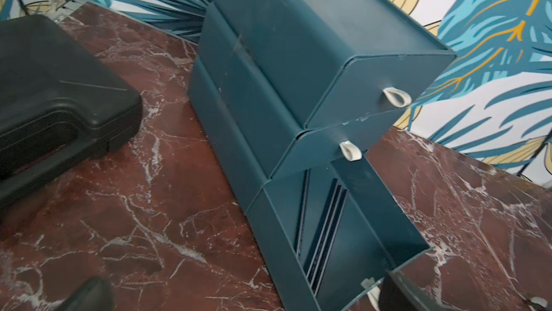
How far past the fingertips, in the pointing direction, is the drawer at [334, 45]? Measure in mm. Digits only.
148
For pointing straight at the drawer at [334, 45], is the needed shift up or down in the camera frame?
up
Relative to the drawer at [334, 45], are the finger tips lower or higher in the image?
lower
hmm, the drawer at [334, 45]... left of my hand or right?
right
